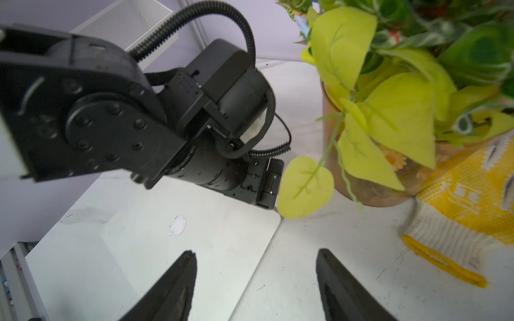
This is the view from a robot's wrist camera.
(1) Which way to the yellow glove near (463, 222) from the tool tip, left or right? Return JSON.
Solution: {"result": "right"}
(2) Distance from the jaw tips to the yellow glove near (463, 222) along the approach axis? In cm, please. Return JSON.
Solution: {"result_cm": 10.7}
